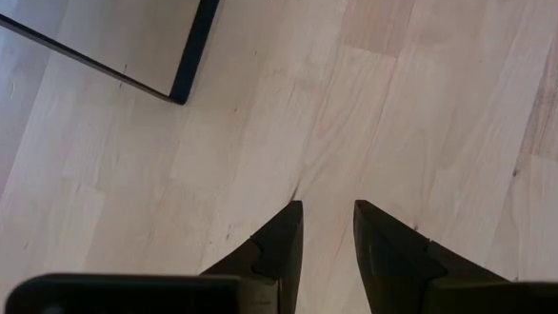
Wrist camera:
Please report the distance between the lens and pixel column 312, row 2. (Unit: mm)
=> That's 238mm.
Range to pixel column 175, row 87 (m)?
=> About 0.249m.
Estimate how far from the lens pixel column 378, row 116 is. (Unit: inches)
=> I'd estimate 8.7in.
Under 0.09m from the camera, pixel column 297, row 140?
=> no
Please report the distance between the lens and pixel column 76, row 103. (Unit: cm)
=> Looks like 26.6cm.
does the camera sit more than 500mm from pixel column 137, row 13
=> no
